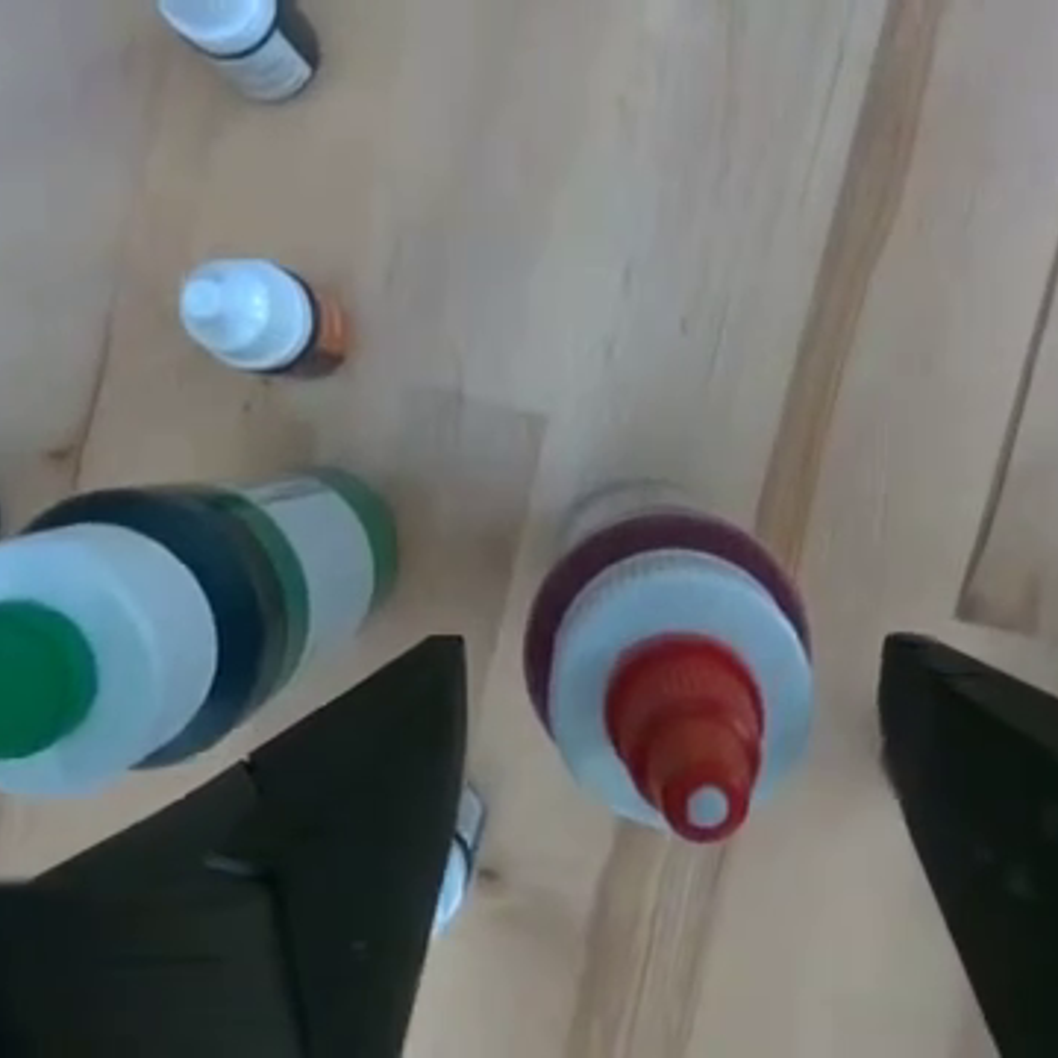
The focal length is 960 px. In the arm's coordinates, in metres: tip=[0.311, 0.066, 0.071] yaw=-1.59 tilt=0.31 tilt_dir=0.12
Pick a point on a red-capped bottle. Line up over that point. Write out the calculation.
Red-capped bottle: at (662, 674)
Spot straight below the gripper: (693, 688)
Error right in the picture ≈ -0.003 m
Error up in the picture ≈ 0.007 m
Picture right, in the arm's axes = (cos(yaw), sin(yaw)) = (cos(-1.59), sin(-1.59)) = (-0.019, -1.000)
Picture up, in the arm's axes = (-sin(yaw), cos(yaw)) = (1.000, -0.019)
Move = error right × picture right + error up × picture up = -0.003 × (-0.019, -1.000) + 0.007 × (1.000, -0.019) = (0.007, 0.003) m
New position = tip + move = (0.311, 0.066) + (0.007, 0.003) = (0.318, 0.069) m
Length of the move = √(0.007² + 0.003²) = 0.008 m
Already lined up (within 0.02 m)? 0.008 < 0.02, so yes
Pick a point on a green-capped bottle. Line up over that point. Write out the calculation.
Green-capped bottle: at (80, 648)
Spot straight below the gripper: (693, 688)
Error right in the picture ≈ -0.060 m
Error up in the picture ≈ 0.008 m
Picture right, in the arm's axes = (cos(yaw), sin(yaw)) = (cos(-1.59), sin(-1.59)) = (-0.019, -1.000)
Picture up, in the arm's axes = (-sin(yaw), cos(yaw)) = (1.000, -0.019)
Move = error right × picture right + error up × picture up = -0.060 × (-0.019, -1.000) + 0.008 × (1.000, -0.019) = (0.009, 0.060) m
New position = tip + move = (0.311, 0.066) + (0.009, 0.060) = (0.320, 0.126) m
Length of the move = √(0.009² + 0.060²) = 0.061 m
Already lined up (within 0.02 m)? 0.061 ≥ 0.02, so no
